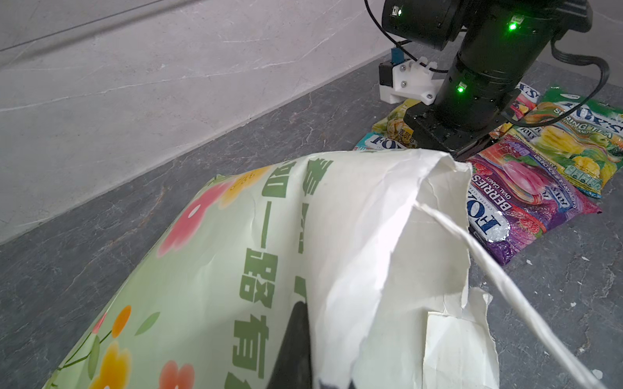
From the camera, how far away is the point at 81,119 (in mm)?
410

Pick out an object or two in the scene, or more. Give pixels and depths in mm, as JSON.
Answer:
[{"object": "green-and-yellow packet", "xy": [594, 134], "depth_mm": 349}, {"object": "purple packet", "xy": [525, 199], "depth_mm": 312}]

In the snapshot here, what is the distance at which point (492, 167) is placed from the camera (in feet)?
1.128

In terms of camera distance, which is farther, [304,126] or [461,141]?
[304,126]

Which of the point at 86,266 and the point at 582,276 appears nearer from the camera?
the point at 582,276

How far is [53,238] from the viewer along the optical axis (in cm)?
42.1

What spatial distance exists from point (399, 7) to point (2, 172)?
589 mm

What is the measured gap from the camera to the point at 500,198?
0.320 m

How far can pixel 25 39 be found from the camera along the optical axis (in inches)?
12.87

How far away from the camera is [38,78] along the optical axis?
35.5cm

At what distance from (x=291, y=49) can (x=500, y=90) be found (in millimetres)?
419

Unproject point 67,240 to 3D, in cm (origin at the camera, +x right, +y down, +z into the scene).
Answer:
(-37.8, 6.5, 41.6)

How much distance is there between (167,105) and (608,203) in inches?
26.38

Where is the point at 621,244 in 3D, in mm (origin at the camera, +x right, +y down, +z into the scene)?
(353, 53, 305)

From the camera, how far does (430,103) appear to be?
286mm

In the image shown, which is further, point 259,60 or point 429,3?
point 259,60

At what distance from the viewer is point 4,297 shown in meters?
0.373

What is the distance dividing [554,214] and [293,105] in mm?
448
